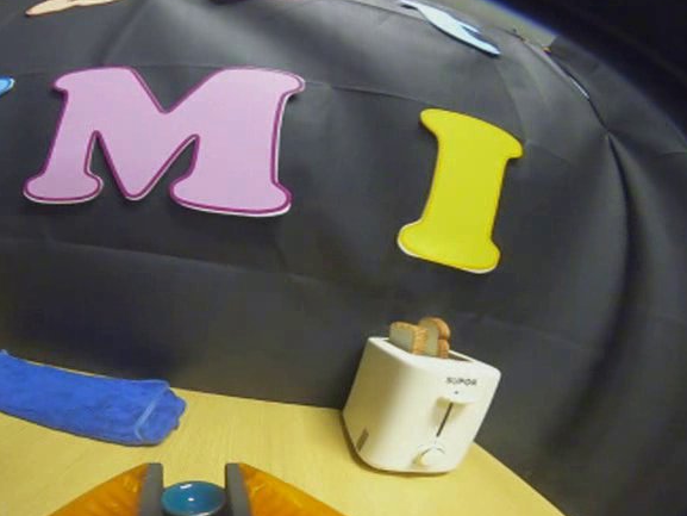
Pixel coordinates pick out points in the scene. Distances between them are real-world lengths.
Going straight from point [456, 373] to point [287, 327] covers 247 millimetres.
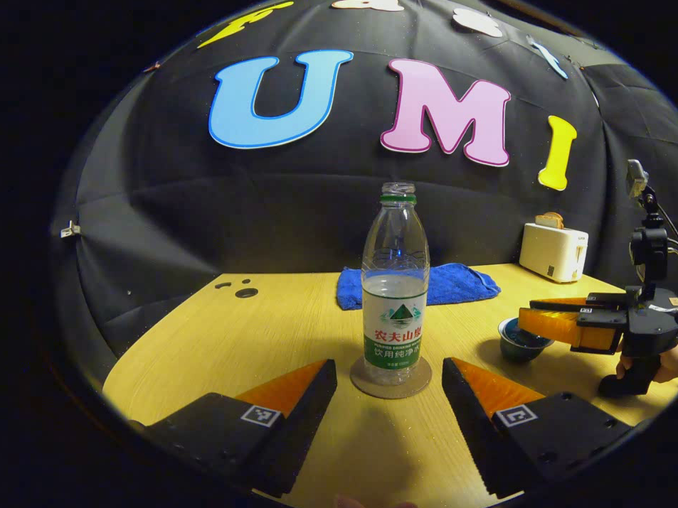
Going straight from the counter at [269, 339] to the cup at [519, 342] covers 331 millimetres.
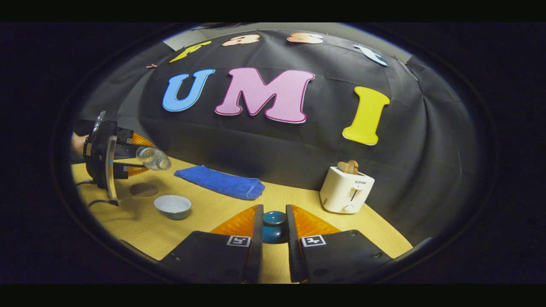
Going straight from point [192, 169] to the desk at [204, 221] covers 349 millimetres.
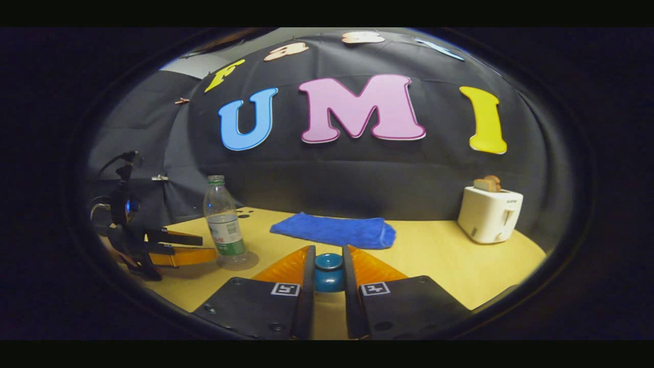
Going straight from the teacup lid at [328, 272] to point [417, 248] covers 293 millimetres.
